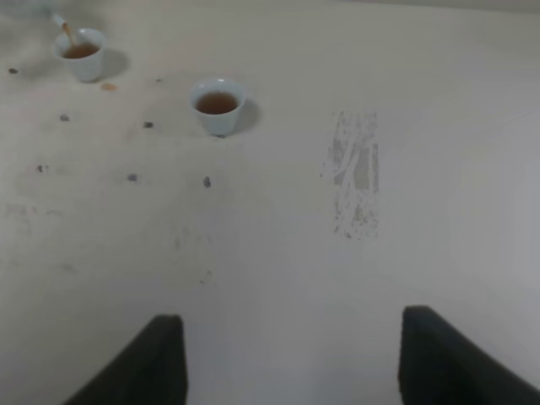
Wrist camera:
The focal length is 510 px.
How much distance separates the camera from the spot at (429,170)? Use mm.
Answer:
The spot at (429,170) appears at a camera distance of 502 millimeters.
Can you tell how far the spot at (386,339) is from the camera? Use mm.
Answer:
Looking through the camera, the spot at (386,339) is about 391 millimeters away.
In three-dimensional space, how far apart are the spot at (429,170) and the spot at (532,83)? Use mm.
Answer:
Straight-line distance, the spot at (429,170) to the spot at (532,83): 195 millimeters.
the spot at (195,175) further than 220 millimeters from cam
Write 1 for yes and 0 for no.
Answer:
1
what is distance of the spot at (532,83) to the camera
Use mm.
Answer:
The z-distance from the camera to the spot at (532,83) is 584 millimeters.
what is distance of the spot at (440,13) to the camera
Use mm.
Answer:
The depth of the spot at (440,13) is 679 millimeters.
distance camera the spot at (217,222)
Use mm.
Answer:
Along the camera's viewing axis, the spot at (217,222) is 464 millimeters out.
Along the viewing direction, how far away is the spot at (521,313)? Use mm.
Answer:
The spot at (521,313) appears at a camera distance of 401 millimeters.
